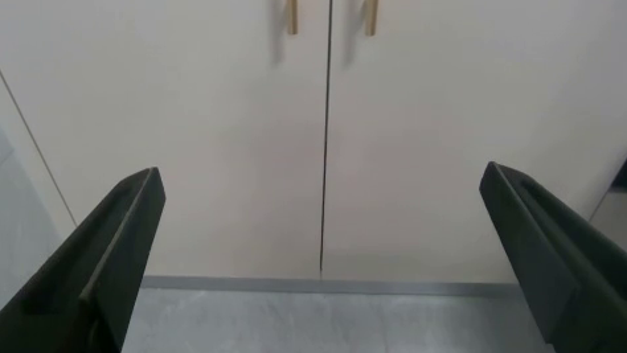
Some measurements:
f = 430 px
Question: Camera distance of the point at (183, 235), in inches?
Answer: 26.6 in

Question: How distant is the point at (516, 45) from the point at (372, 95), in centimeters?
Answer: 16.0 cm

